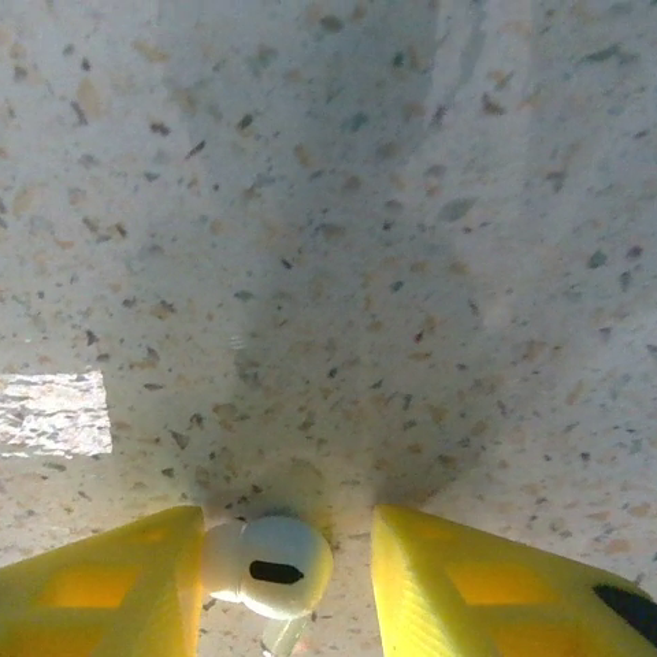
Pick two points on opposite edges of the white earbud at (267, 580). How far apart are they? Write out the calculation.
Physical size ≈ 1.6 cm
Edges: (267, 516), (267, 616)
Apparent size = 616 - 516 = 100 px
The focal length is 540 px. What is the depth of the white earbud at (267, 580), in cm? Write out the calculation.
Depth = focal length * physical size / apparent size = 540 * 1.6 / 100 = 8.6 cm
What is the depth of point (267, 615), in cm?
8.8
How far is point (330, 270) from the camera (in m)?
0.073
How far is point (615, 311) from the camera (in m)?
0.074
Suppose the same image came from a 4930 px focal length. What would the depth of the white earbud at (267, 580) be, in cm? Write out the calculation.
Depth = focal length * physical size / apparent size = 4930 * 1.6 / 100 = 78.9 cm
